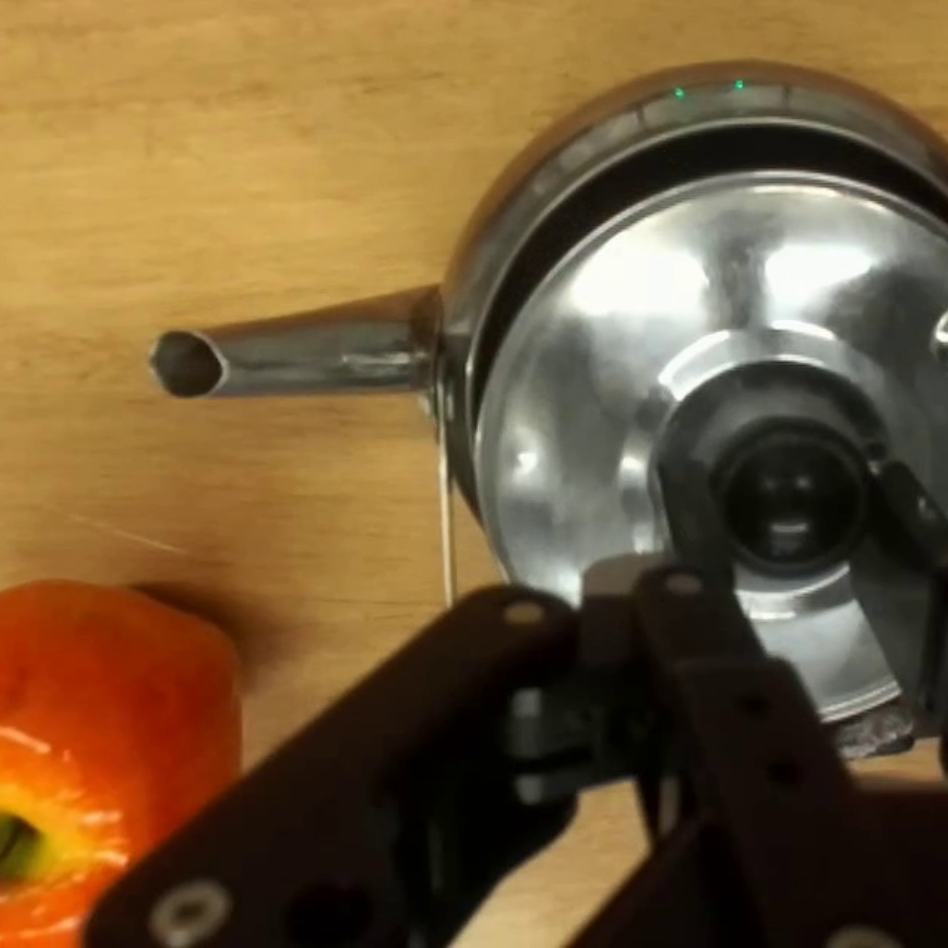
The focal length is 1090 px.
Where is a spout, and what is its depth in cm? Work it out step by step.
Location: (325, 348)
Endpoints: (292, 314), (297, 396)
Size in the image = √((297 − 292)² + (396 − 314)²) = 82 px
Actual size ≈ 1.4 cm
Distance = focal length × actual size ÷ size in the image = 1090 × 1.4 ÷ 82 = 18.6 cm
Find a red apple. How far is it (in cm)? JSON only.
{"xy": [42, 755], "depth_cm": 20.0}
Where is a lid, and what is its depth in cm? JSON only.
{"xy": [749, 286], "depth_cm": 16.7}
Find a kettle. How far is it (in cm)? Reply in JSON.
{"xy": [719, 98], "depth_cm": 17.2}
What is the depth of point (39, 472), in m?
0.27
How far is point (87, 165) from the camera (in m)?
0.24
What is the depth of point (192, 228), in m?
0.25
